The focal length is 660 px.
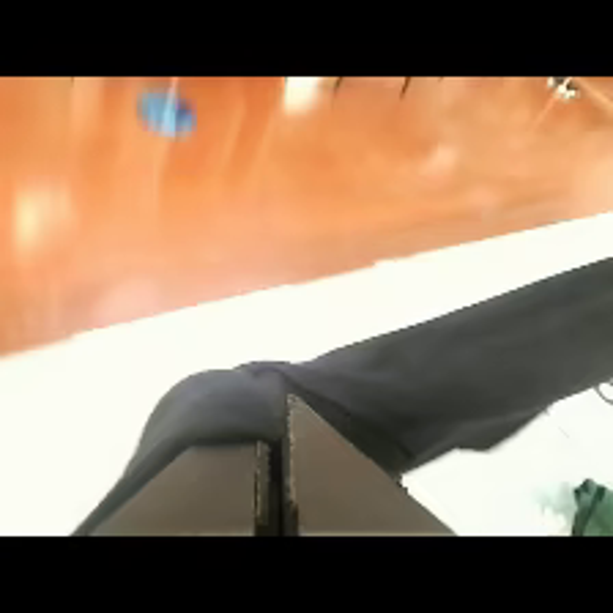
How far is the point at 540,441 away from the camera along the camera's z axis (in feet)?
3.085

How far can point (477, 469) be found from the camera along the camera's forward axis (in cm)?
87.5

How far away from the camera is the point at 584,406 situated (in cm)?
102.0

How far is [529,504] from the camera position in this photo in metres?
0.857

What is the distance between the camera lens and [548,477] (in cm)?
89.8

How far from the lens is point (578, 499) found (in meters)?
0.884

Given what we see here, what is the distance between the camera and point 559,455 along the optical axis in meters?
0.932

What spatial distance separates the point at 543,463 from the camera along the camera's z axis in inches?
35.95

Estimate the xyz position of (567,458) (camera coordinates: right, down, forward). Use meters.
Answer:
(0.401, 0.201, 0.934)

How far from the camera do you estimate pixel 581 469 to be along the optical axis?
0.927 metres

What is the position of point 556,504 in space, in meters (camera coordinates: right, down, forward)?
(0.359, 0.249, 0.869)
